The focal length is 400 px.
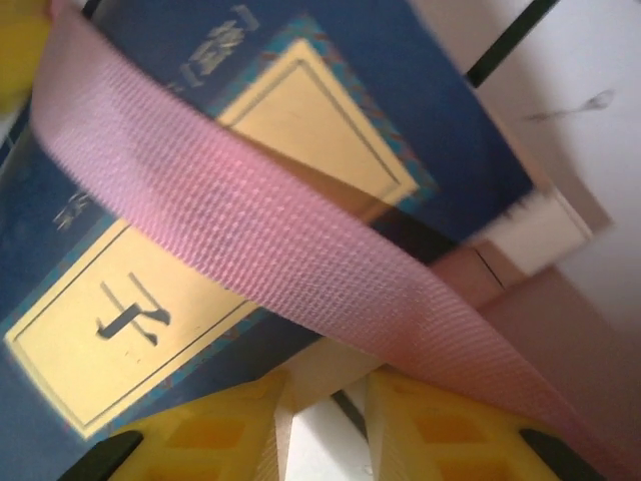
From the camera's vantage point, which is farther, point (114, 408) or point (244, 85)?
point (114, 408)

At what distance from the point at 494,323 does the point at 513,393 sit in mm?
13

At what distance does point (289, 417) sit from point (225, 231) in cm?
4.7

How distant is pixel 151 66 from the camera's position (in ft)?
0.25

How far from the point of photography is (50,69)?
0.08 m

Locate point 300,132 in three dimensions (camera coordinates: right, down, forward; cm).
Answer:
(-0.4, -2.1, 7.4)

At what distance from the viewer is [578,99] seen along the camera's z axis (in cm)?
7.1

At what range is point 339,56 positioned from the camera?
0.229 feet

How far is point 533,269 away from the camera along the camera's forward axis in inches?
2.91

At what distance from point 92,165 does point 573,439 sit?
0.11m

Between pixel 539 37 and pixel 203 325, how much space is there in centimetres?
8.8

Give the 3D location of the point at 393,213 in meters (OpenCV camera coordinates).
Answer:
(0.014, -0.006, 0.074)

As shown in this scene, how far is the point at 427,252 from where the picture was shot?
7.5 centimetres

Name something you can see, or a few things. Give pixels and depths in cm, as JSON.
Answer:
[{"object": "book", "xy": [150, 291], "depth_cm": 8.7}, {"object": "strap", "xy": [300, 241], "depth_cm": 7.5}]

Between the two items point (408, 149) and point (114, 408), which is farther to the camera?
point (114, 408)

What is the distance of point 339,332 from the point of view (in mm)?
80

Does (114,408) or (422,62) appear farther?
(114,408)

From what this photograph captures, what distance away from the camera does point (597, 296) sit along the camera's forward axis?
72mm
